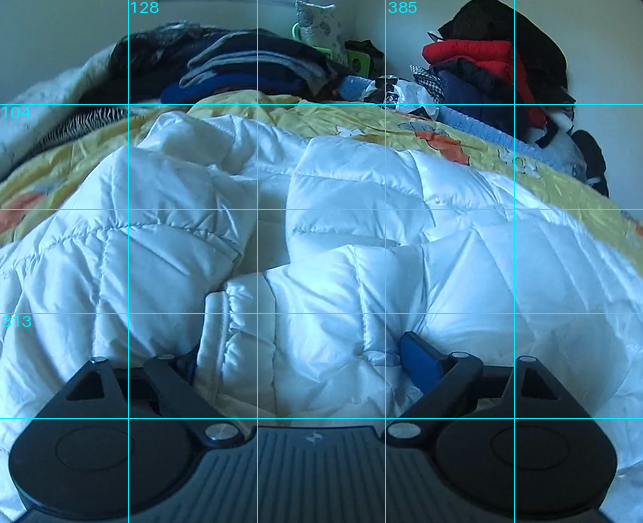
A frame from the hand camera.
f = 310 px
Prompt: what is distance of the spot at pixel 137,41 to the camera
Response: About 0.497 m.

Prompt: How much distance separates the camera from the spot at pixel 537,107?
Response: About 1.125 m.

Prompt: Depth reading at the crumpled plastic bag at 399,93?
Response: About 0.610 m.

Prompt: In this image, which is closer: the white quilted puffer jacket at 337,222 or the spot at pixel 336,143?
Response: The white quilted puffer jacket at 337,222.

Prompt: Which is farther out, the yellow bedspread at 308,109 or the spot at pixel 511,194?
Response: The yellow bedspread at 308,109.

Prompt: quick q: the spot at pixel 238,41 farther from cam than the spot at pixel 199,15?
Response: No.

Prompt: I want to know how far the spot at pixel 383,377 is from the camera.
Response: About 0.118 m.

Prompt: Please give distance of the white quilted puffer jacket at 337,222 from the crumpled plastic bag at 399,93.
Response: About 0.577 m.

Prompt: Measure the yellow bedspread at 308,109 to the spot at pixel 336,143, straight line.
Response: About 0.239 m.

